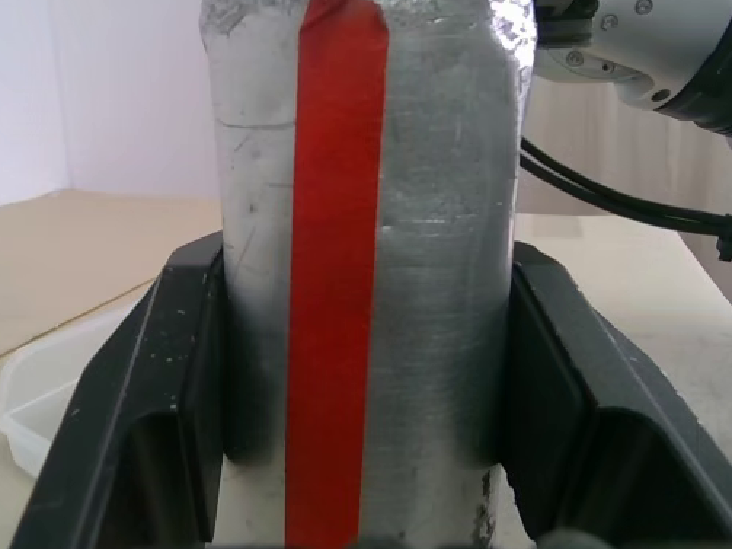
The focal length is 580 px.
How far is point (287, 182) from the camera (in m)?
0.065
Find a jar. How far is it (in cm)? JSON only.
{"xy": [366, 230], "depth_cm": 6.2}
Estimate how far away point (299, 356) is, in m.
0.066
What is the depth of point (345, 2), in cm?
6.0
